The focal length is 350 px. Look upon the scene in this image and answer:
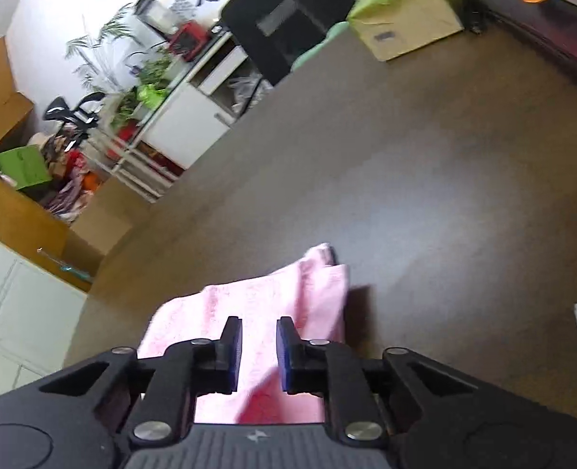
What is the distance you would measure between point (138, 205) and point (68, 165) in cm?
68.6

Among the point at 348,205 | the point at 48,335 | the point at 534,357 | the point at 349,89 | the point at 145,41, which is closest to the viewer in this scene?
the point at 534,357

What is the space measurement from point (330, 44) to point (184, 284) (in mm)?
357

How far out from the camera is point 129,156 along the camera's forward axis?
1.41 meters

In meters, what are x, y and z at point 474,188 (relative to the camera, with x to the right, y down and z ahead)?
(0.093, -0.023, 0.160)

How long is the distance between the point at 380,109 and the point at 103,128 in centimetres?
154.5

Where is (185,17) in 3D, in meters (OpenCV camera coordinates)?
(-0.532, -1.182, 1.625)

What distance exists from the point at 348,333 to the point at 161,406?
124mm

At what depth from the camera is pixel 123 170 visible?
154.8 cm

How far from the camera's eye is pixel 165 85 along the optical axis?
1.54 metres

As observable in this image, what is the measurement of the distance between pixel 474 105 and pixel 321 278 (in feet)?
0.46

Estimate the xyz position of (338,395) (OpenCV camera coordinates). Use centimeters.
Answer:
(1.1, 3.3, 6.9)

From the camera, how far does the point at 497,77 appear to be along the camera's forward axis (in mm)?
180

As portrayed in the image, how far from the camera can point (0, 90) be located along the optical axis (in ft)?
5.51

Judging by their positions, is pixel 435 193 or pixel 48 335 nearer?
pixel 435 193

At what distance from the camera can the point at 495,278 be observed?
129 millimetres

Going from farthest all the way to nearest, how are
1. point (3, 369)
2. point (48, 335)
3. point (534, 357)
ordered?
1. point (48, 335)
2. point (3, 369)
3. point (534, 357)

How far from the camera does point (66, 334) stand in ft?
3.97

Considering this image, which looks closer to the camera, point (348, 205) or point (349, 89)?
point (348, 205)

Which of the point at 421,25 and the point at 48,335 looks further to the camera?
the point at 48,335

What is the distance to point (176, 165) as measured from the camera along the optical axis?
171.2 centimetres

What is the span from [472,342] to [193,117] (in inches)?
62.46

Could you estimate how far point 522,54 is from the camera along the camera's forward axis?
0.557 feet
